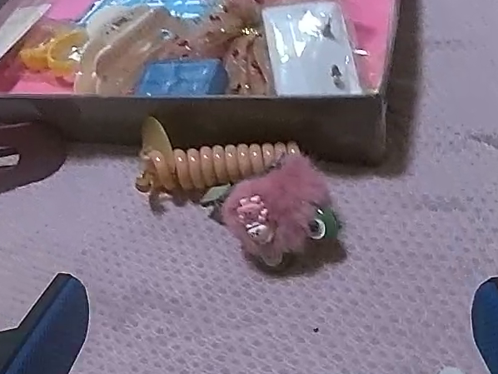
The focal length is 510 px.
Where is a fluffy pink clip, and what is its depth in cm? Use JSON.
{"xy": [272, 212], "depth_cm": 18.4}
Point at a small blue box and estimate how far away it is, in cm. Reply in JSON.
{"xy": [166, 77], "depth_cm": 24.5}
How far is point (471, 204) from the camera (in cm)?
19.8
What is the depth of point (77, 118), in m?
0.245
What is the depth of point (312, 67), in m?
0.238
